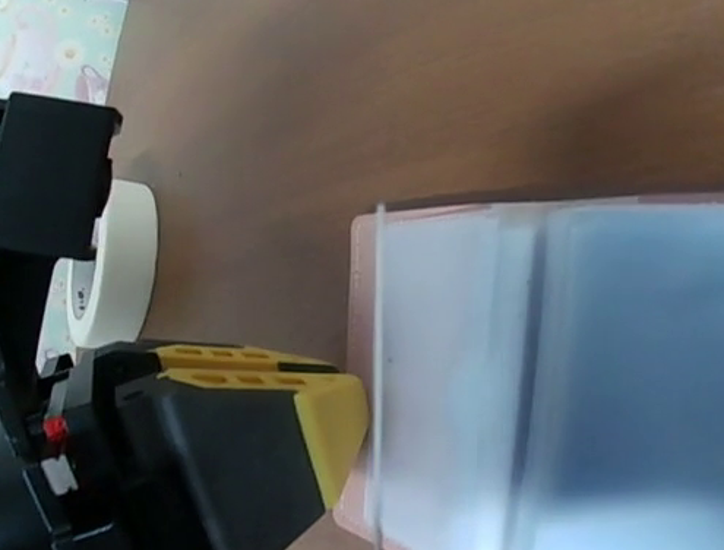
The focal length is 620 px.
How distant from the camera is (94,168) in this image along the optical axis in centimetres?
14.3

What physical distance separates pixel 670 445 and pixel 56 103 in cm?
16.3

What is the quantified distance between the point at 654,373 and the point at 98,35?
27.10 inches

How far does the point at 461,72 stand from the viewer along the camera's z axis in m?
0.184

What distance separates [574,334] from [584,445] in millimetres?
25

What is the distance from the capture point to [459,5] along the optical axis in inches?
7.38

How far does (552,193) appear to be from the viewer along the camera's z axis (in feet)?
0.503

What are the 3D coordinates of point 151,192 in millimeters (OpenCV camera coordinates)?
(-143, -56, 400)

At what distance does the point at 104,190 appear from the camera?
0.150 m

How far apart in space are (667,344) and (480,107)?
9.2 centimetres

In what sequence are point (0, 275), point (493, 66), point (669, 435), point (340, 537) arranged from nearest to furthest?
point (669, 435), point (0, 275), point (493, 66), point (340, 537)

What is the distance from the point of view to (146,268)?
0.369 meters

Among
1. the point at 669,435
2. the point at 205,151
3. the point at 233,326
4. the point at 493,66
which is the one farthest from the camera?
the point at 205,151

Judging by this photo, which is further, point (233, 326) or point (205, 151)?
point (205, 151)

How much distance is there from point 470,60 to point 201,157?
200mm

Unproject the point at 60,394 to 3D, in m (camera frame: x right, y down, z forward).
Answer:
(-0.082, 0.031, 0.149)

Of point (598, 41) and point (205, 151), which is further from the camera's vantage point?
point (205, 151)

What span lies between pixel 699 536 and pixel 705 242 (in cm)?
6.0

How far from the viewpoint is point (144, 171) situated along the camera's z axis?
0.422 meters

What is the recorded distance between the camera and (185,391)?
144 millimetres

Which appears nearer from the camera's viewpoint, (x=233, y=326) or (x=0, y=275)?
(x=0, y=275)

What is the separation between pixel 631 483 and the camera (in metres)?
0.117

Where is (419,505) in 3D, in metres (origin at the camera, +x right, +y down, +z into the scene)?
(0.016, 0.065, 0.168)
